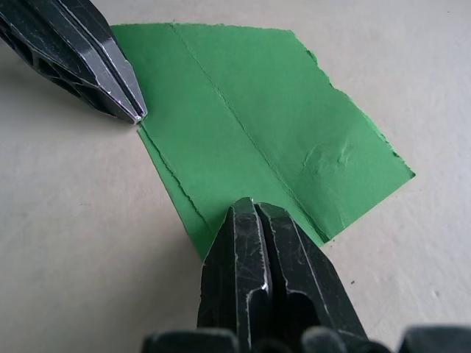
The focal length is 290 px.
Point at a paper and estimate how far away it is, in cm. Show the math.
Position in the image: (247, 120)
Endpoints: (156, 166), (329, 81)
Size in pixels = √((329 - 156)² + (166 - 81)²) = 193 px
Actual size ≈ 8.2 cm
Distance from the camera = focal length · actual size / size in pixels = 290 · 8.2 / 193 = 12.3 cm
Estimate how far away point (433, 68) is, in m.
0.131
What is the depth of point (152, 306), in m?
0.088
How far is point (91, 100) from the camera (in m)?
0.109
